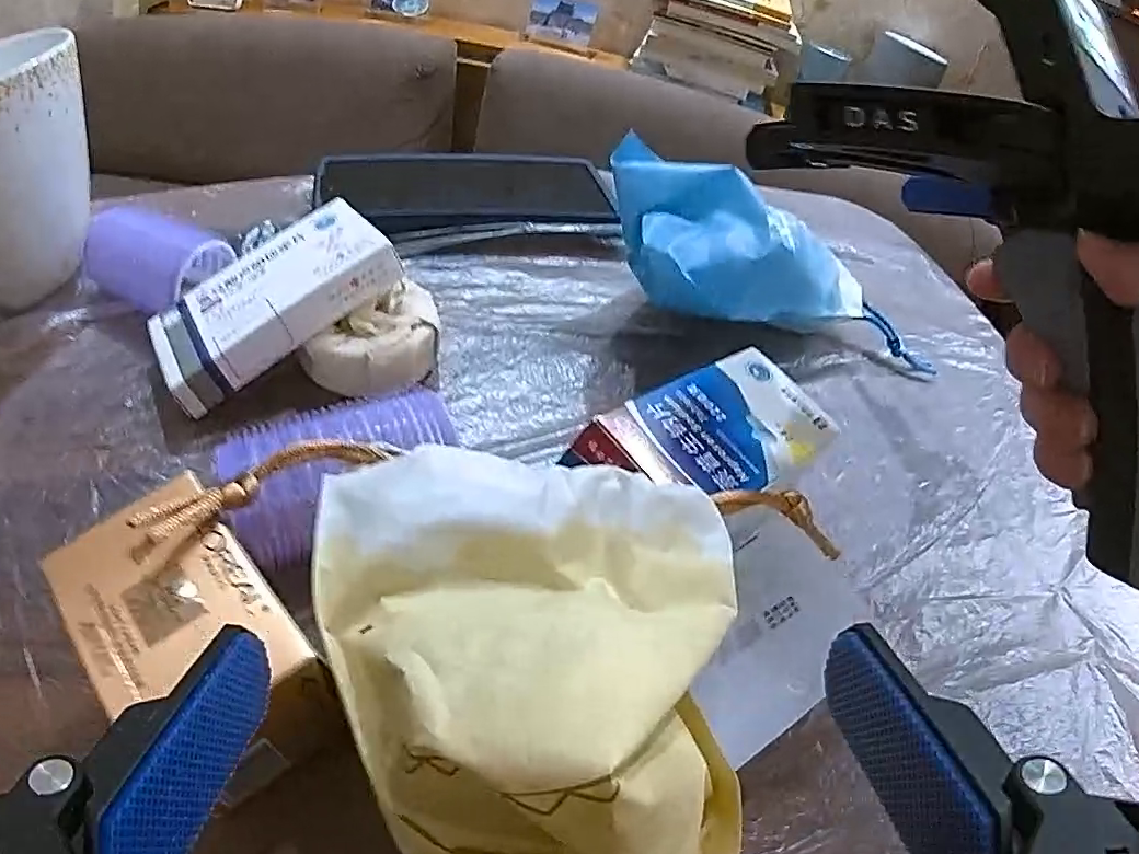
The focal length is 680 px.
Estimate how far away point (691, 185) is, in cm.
25.8
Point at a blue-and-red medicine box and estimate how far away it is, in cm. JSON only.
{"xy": [716, 428], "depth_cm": 20.4}
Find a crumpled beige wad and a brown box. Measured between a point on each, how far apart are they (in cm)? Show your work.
Crumpled beige wad: at (371, 346), depth ≈ 23.1 cm
Brown box: at (169, 603), depth ≈ 12.1 cm
Offset across the image ≈ 7.0 cm
Depth offset = 23.1 − 12.1 = 11.0 cm
Distance = √(offset across the image² + depth offset²) = √(7.0² + 11.0²) = 13.0 cm
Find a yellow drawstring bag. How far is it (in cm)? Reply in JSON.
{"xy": [541, 702], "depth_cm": 10.9}
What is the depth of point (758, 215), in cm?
25.6
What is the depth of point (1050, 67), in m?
0.132
